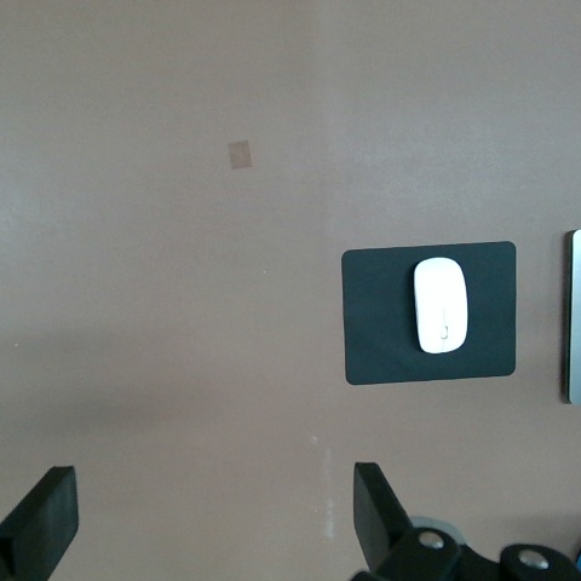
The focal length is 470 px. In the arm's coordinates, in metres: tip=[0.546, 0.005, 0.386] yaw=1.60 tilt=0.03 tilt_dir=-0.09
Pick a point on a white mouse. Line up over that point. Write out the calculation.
White mouse: at (438, 279)
Going straight down, the gripper lands at: (239, 309)
Gap right in the image ≈ 0.229 m
Gap up in the image ≈ 0.031 m
Image right, in the arm's axes = (cos(yaw), sin(yaw)) = (cos(1.60), sin(1.60)) = (-0.029, 1.000)
Image up, in the arm's axes = (-sin(yaw), cos(yaw)) = (-1.000, -0.029)
Move = gap right × image right + gap up × image up = 0.229 × (-0.029, 1.000) + 0.031 × (-1.000, -0.029) = (-0.038, 0.228) m
Target = tip + move = (0.546, 0.005) + (-0.038, 0.228) = (0.508, 0.233) m
Distance to move = √((-0.038)² + 0.228²) = 0.231 m
Lined up before moving (within 0.02 m)? 0.231 ≥ 0.02, so no
